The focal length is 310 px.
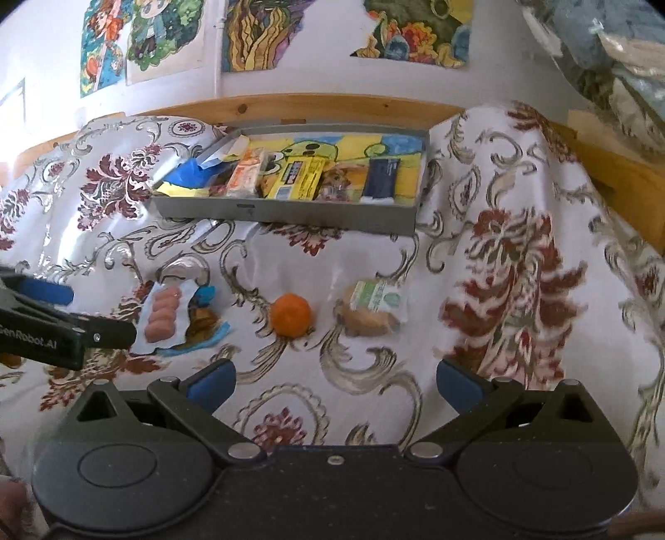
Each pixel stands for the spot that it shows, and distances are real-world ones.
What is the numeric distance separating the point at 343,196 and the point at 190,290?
0.191 m

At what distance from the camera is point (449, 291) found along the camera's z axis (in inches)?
9.24

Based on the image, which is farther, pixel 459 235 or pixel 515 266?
pixel 459 235

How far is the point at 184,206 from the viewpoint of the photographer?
360 mm

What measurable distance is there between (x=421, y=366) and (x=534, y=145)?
283 mm

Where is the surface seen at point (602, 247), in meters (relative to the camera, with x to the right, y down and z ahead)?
(0.209, -0.031, 0.176)

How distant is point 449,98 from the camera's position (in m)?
0.521

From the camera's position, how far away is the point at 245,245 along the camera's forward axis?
0.316 metres

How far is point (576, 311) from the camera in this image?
15.6 cm

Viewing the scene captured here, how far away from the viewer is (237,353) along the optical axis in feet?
0.804

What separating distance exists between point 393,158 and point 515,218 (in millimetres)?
245

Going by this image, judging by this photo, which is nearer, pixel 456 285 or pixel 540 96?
pixel 456 285

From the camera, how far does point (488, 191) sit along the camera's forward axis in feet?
0.885

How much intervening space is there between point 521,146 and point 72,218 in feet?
1.987

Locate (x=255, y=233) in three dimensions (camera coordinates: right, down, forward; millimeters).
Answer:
(-90, -59, 333)

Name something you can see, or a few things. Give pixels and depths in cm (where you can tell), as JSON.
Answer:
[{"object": "blue-edged snack bag", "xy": [203, 322], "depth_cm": 27.3}, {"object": "wooden rail", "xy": [291, 108], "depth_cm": 52.5}, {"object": "grey tray", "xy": [287, 212], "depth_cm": 32.0}, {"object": "cloth", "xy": [520, 258]}, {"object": "wrapped bun", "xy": [368, 314], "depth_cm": 24.4}]

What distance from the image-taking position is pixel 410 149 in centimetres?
44.0

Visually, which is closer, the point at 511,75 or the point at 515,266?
the point at 515,266
